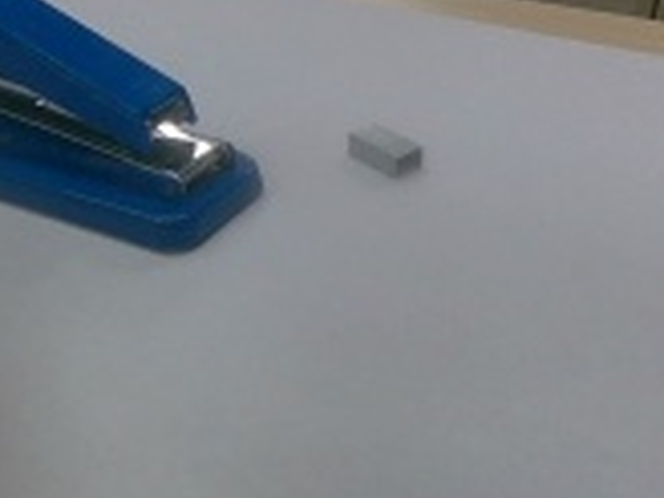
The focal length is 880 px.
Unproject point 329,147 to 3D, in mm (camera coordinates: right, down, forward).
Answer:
(-1, -36, 312)

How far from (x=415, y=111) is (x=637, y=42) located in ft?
0.578

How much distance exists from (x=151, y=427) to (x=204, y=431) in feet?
0.041

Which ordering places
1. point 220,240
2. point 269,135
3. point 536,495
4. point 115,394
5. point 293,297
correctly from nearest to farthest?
point 536,495, point 115,394, point 293,297, point 220,240, point 269,135

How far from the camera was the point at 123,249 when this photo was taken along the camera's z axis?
0.260 m

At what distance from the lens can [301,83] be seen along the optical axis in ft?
1.169

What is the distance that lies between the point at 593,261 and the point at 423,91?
0.120 metres

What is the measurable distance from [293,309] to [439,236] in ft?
0.182

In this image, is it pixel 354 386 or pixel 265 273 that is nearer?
pixel 354 386

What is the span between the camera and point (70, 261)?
255 mm

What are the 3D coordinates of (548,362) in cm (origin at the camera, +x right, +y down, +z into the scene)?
(5.4, 2.8, 22.2)

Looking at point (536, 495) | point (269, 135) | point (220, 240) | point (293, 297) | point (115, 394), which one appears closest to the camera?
point (536, 495)

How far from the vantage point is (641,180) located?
294mm

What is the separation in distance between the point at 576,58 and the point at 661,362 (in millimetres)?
190

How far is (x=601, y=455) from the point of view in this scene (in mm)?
198

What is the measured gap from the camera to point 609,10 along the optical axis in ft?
4.782

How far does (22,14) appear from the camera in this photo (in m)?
0.274

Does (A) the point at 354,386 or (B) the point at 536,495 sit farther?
(A) the point at 354,386

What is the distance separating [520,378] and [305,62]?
198mm

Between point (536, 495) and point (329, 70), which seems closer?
point (536, 495)

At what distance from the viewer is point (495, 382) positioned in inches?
8.51

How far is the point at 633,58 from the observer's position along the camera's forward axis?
0.377 meters

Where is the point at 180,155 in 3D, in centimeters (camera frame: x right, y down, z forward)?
(-4.6, -2.8, 26.5)
